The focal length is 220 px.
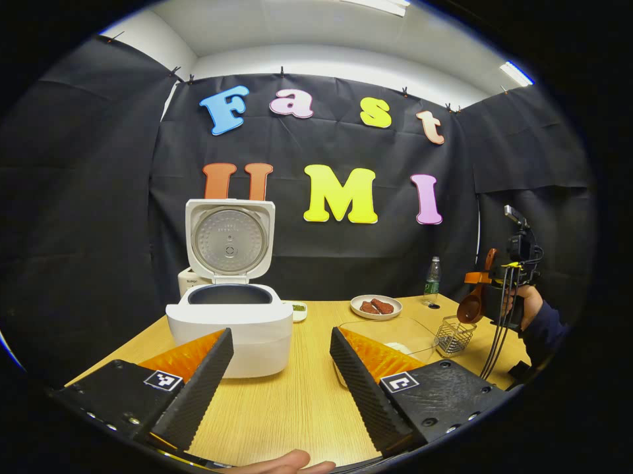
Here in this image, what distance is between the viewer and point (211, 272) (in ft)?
1.579

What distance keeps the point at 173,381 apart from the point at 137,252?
0.842m

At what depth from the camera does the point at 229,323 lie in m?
0.251

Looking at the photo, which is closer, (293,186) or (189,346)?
(189,346)

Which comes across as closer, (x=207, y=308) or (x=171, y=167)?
(x=207, y=308)

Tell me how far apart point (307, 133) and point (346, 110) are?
10.70 inches

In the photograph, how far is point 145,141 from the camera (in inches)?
22.79

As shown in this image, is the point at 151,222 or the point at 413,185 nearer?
the point at 151,222

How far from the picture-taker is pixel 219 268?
0.490 metres

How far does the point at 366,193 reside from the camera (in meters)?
0.889

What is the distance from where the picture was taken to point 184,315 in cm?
23.9

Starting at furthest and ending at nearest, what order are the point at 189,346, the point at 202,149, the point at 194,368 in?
1. the point at 202,149
2. the point at 189,346
3. the point at 194,368

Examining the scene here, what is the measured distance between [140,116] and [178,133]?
0.756ft

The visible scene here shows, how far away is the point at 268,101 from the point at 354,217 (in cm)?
76.0

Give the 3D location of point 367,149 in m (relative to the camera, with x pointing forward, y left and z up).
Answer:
(0.887, -0.248, 0.459)

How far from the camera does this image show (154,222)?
69.3cm

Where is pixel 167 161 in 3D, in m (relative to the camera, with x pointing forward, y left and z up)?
(0.699, 0.643, 0.388)

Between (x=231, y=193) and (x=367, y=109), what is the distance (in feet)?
2.719

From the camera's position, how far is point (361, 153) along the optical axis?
2.902ft

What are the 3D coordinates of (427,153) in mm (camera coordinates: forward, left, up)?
(908, -592, 491)

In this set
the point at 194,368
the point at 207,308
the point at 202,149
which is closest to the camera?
the point at 194,368

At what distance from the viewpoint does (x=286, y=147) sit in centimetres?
83.6

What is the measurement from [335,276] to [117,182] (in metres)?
0.988
